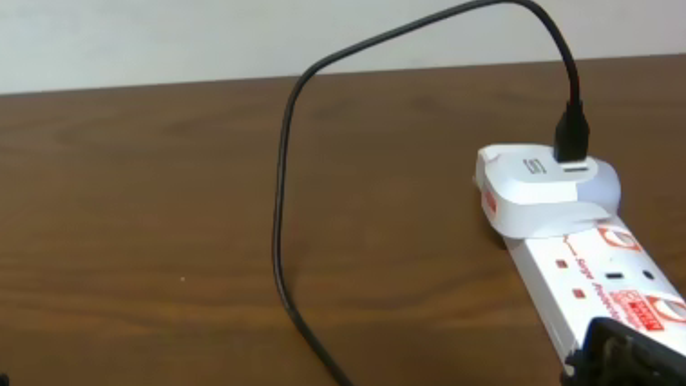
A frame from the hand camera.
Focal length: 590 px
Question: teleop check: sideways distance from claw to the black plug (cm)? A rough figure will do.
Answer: 17 centimetres to the right

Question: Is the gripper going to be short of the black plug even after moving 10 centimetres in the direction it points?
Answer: yes

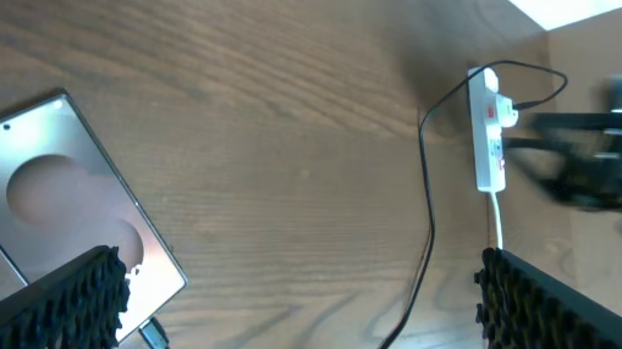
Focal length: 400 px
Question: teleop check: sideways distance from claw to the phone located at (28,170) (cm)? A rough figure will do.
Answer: 18 centimetres to the left

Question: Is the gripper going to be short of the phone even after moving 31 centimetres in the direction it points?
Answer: no

